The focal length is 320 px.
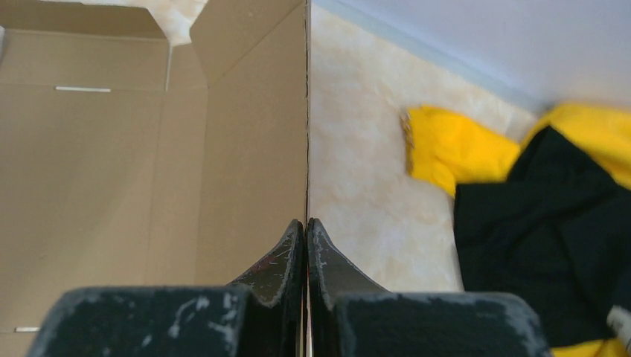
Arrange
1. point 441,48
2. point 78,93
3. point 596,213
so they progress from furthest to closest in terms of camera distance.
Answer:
point 441,48, point 78,93, point 596,213

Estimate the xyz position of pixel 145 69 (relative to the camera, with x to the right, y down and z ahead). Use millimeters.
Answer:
(-194, -126, 363)

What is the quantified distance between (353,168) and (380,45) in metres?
0.162

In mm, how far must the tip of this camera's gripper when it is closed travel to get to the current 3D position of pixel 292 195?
40

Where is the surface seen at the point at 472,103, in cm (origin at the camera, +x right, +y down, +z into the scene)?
(19.6, -9.6, 39.9)

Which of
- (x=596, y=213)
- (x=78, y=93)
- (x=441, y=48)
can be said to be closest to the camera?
(x=596, y=213)

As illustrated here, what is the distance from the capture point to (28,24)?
351mm

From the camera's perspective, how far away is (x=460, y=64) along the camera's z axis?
408mm

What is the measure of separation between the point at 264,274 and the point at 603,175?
420mm

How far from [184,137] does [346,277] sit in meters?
0.320

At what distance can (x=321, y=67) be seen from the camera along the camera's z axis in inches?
15.30

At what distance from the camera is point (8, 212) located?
326mm

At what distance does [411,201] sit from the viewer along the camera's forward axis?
1.217ft

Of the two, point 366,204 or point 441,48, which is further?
point 441,48

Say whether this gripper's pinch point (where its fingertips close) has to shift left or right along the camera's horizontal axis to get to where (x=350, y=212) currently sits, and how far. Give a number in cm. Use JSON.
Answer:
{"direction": "right", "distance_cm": 4.3}

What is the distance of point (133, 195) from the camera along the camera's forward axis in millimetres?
341

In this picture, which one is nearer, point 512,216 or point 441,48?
point 512,216

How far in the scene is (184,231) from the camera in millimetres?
336

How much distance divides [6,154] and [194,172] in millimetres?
196

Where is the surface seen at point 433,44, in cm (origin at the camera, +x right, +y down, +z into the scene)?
(15.0, -17.4, 40.8)

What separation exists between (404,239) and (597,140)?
24.0cm

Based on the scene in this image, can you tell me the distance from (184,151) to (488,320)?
36.2cm

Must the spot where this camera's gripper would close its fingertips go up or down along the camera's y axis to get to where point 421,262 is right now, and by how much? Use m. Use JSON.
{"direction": "down", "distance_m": 0.071}

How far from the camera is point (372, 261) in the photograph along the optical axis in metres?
0.355

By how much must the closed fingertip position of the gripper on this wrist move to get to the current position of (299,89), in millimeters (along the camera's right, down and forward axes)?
(-5, -70, 25)

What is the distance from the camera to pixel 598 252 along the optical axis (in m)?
0.322
